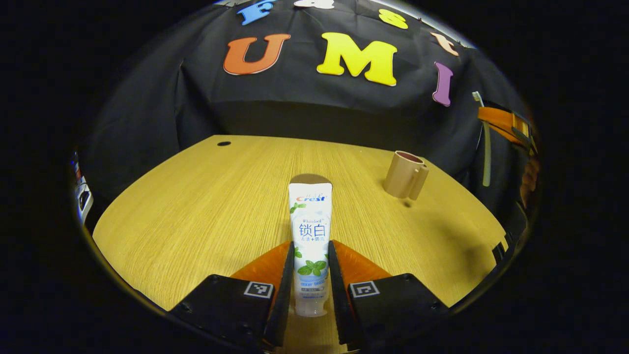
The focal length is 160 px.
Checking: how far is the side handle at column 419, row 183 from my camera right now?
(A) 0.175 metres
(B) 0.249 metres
B
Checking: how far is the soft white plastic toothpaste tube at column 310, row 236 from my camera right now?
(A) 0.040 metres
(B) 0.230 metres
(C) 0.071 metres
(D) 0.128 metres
D
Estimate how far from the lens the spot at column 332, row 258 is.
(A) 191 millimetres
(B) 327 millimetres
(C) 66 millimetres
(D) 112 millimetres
D
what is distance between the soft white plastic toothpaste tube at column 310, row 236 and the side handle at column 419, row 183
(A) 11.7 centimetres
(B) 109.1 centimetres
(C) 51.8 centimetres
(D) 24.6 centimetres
D
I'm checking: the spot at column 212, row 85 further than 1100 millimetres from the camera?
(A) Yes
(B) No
B
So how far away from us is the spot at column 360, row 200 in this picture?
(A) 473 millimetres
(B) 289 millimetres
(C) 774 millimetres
B
